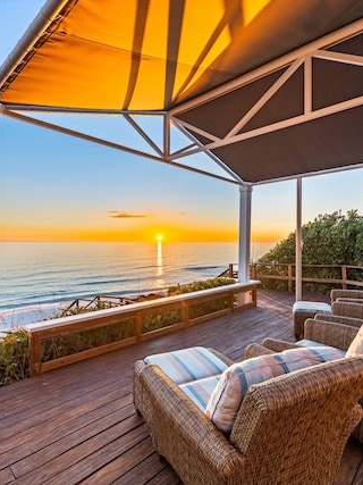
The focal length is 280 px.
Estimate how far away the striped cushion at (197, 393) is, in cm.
172.4
